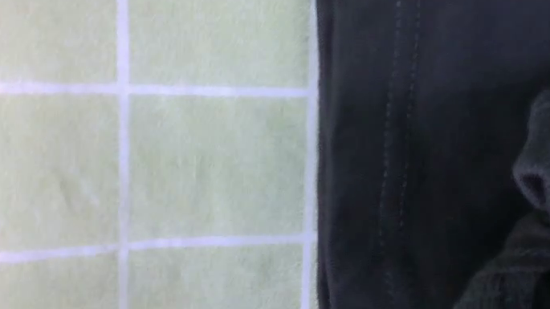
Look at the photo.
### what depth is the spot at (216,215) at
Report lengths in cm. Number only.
18.9

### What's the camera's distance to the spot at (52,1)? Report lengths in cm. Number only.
17.2

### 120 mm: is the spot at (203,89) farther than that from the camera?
yes

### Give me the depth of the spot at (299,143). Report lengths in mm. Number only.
190

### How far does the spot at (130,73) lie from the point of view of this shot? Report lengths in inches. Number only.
7.0

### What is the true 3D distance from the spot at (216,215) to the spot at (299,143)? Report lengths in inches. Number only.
1.1

